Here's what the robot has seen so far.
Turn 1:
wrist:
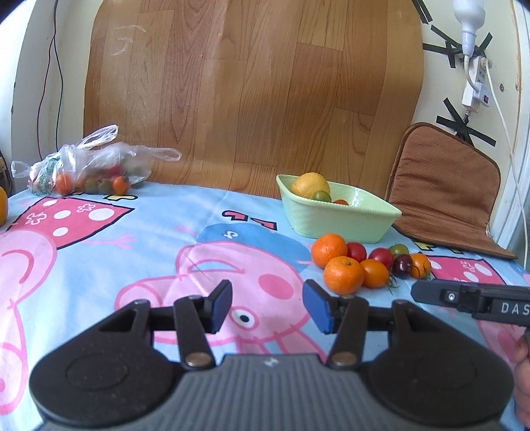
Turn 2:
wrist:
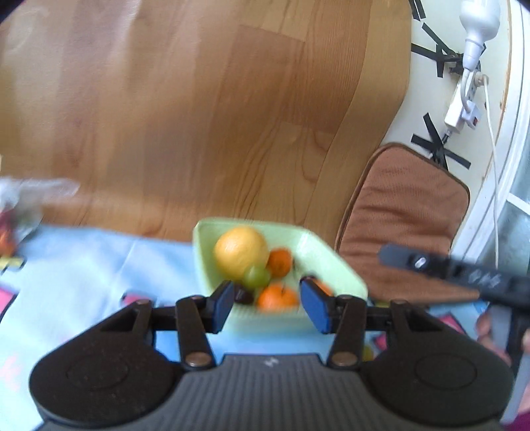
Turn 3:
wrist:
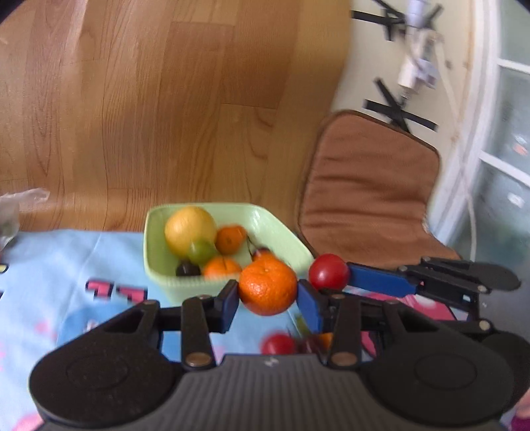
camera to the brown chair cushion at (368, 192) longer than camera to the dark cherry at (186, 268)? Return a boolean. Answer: true
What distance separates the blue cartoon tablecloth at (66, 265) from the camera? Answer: 22.6 centimetres
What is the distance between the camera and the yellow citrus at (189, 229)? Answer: 26.1 centimetres
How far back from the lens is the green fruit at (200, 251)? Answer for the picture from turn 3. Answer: 24.7 centimetres
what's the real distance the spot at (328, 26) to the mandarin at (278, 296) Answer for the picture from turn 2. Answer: 34.8 centimetres
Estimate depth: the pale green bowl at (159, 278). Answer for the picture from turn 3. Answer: 18.6 centimetres
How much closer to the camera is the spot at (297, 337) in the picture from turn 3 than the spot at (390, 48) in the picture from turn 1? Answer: 12.9 centimetres
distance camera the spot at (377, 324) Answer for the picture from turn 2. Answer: 9.1 centimetres
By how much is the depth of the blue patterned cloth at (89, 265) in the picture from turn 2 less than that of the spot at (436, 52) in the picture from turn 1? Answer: 13.0 centimetres
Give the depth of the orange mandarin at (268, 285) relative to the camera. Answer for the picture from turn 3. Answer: 14.1 centimetres
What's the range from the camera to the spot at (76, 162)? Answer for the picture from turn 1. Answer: 30.6 centimetres
